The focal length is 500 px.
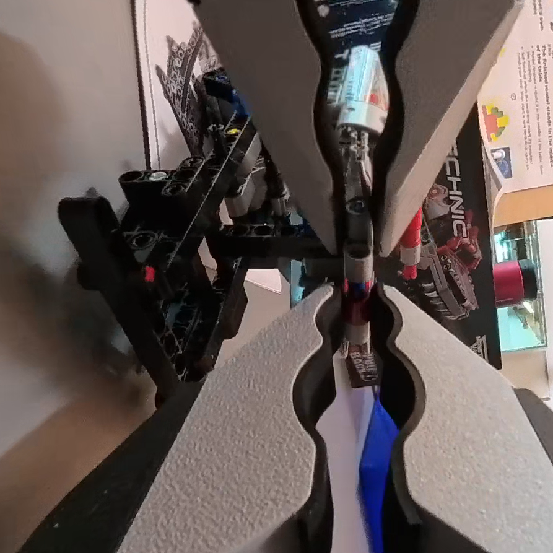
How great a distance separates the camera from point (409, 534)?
0.07m

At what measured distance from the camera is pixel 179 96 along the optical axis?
8.83 inches

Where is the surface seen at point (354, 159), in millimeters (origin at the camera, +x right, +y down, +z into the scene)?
(26, -36, 161)

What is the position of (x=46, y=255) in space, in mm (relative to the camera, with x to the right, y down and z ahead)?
(-55, -4, 136)

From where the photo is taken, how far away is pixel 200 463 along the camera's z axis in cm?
7.8

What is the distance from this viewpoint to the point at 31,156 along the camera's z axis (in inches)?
5.50

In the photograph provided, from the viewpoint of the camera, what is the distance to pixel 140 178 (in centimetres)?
15.3

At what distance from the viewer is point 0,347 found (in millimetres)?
118

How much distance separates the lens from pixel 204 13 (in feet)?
0.34

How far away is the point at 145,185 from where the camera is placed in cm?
15.1

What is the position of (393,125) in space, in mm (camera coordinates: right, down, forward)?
(28, -34, 115)

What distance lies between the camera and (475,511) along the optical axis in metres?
0.06
